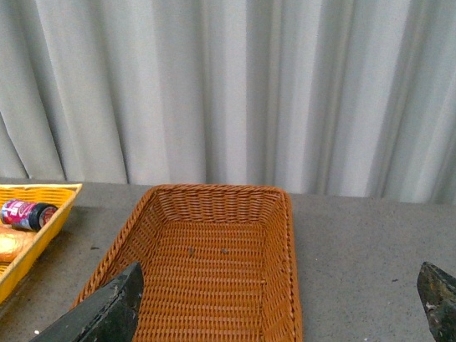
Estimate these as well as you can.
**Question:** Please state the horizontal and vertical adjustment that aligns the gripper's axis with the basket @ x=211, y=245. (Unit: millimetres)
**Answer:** left: 65 mm, down: 263 mm

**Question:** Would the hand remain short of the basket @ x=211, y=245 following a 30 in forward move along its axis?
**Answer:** no

